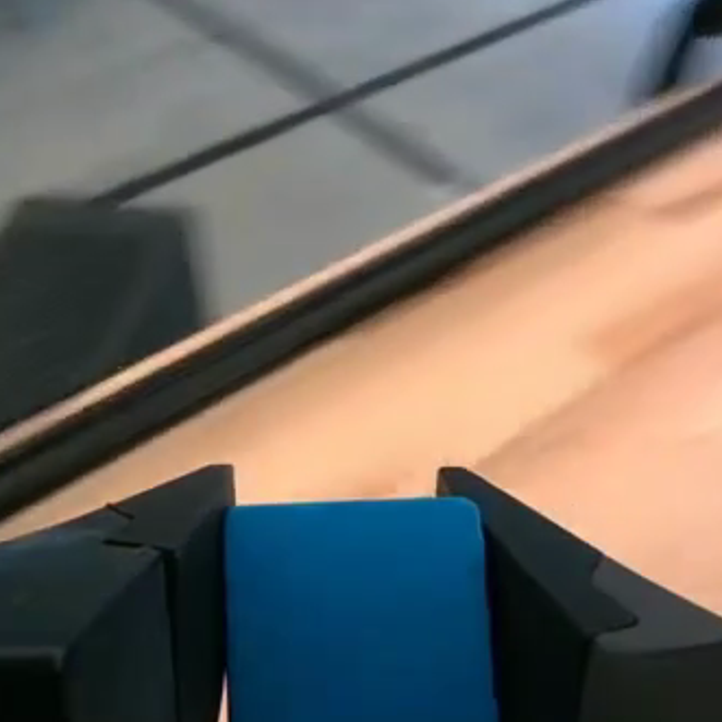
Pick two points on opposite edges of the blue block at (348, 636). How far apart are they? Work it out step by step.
Real size ≈ 2.8 cm
Opposite edges: (228, 641), (489, 631)
Size in pixels = √((489 − 228)² + (641 − 631)²) = 261 px
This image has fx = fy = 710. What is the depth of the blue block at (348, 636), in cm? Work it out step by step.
Distance from the camera = focal length × real size / size in pixels = 710 × 2.8 / 261 = 7.6 cm
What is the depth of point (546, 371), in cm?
33.2
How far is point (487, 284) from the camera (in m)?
0.371
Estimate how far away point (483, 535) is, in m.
0.082
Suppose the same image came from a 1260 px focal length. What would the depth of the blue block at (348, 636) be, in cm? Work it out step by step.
Distance from the camera = focal length × real size / size in pixels = 1260 × 2.8 / 261 = 13.5 cm
